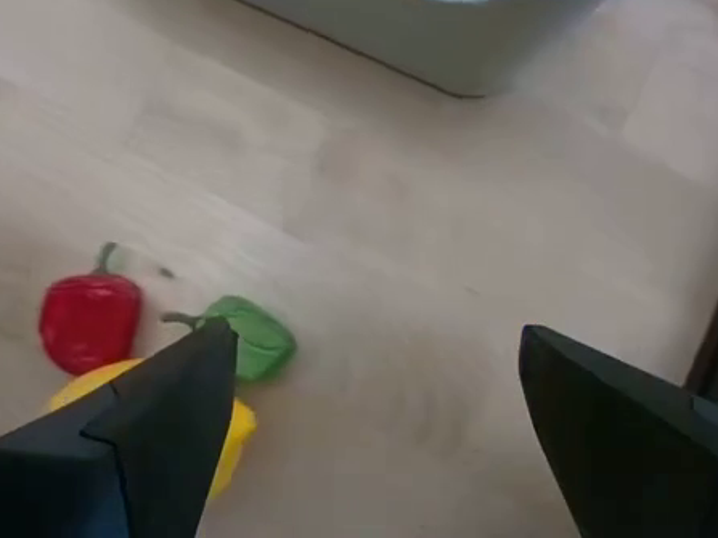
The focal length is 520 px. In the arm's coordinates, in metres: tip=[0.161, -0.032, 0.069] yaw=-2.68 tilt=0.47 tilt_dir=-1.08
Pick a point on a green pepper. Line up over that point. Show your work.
Green pepper: pixel (267, 346)
Going straight down, the gripper lands at: (370, 328)
Offset right in the image ≈ -0.035 m
Offset up in the image ≈ -0.006 m
Image right, in the arm's axes = (cos(yaw), sin(yaw)) = (cos(-2.68), sin(-2.68)) = (-0.895, -0.445)
Image up, in the arm's axes = (-sin(yaw), cos(yaw)) = (0.445, -0.895)
Move = offset right × image right + offset up × image up = -0.035 × (-0.895, -0.445) + (-0.006) × (0.445, -0.895) = (0.029, 0.021) m
New position = tip + move = (0.161, -0.032) + (0.029, 0.021) = (0.190, -0.011) m
Distance to move = √(0.029² + 0.021²) = 0.036 m
Lined up before the move (within 0.02 m)? 0.036 ≥ 0.02, so no
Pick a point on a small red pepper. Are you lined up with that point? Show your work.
Small red pepper: pixel (93, 302)
Going straight down, the gripper lands at: (370, 328)
Offset right in the image ≈ -0.092 m
Offset up in the image ≈ 0.008 m
Image right, in the arm's axes = (cos(yaw), sin(yaw)) = (cos(-2.68), sin(-2.68)) = (-0.895, -0.445)
Image up, in the arm's axes = (-sin(yaw), cos(yaw)) = (0.445, -0.895)
Move = offset right × image right + offset up × image up = -0.092 × (-0.895, -0.445) + 0.008 × (0.445, -0.895) = (0.086, 0.034) m
New position = tip + move = (0.161, -0.032) + (0.086, 0.034) = (0.247, 0.002) m
Distance to move = √(0.086² + 0.034²) = 0.092 m
Lined up (within 0.02 m)? 0.092 ≥ 0.02, so no
